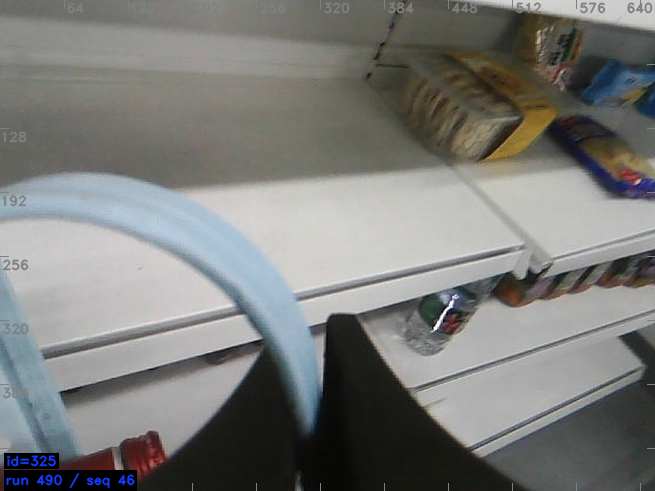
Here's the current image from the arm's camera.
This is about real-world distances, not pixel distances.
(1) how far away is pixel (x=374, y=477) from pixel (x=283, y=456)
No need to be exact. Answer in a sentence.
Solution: The distance is about 12 mm.
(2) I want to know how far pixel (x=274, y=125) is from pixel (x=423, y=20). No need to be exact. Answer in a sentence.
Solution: It comes to 268 mm.
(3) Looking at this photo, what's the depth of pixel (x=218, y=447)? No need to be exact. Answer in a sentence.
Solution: It's 73 mm away.
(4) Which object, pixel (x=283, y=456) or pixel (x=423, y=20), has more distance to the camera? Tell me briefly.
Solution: Pixel (x=423, y=20), by depth.
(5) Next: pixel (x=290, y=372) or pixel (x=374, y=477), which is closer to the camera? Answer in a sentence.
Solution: Pretty sure it's pixel (x=374, y=477).
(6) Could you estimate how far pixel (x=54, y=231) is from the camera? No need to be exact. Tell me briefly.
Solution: Close to 438 mm.
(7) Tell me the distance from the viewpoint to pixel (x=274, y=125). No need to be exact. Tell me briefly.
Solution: Depth: 639 mm.
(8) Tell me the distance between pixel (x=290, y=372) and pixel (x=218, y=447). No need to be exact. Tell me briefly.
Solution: approx 22 mm
